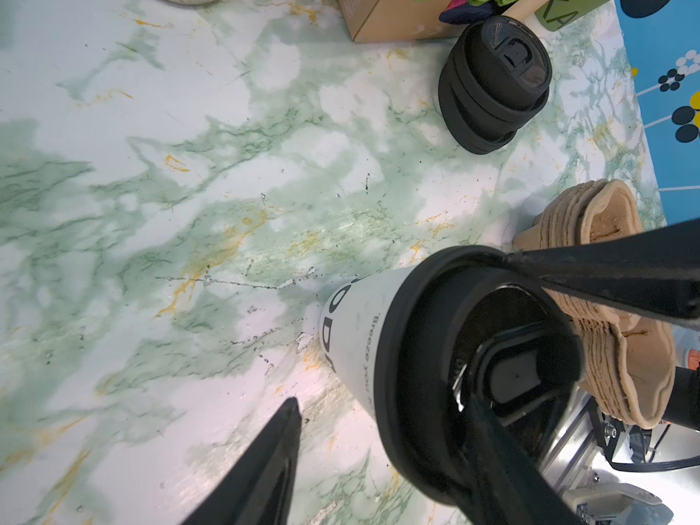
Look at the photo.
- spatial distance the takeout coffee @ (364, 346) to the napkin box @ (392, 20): 21.2 cm
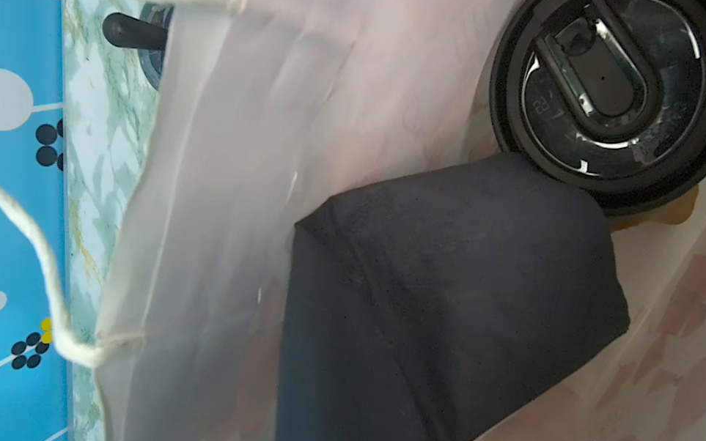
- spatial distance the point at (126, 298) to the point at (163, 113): 3.1 cm
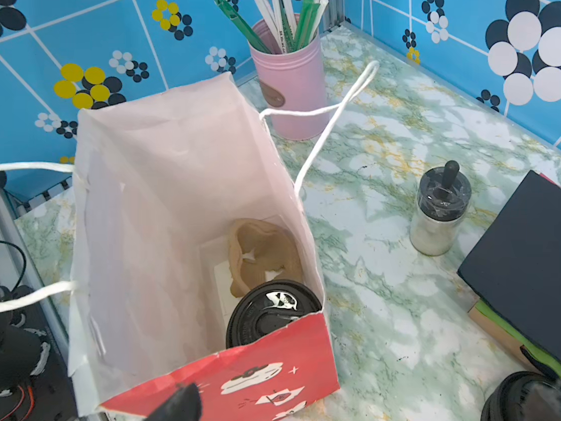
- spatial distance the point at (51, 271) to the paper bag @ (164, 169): 32.0 cm
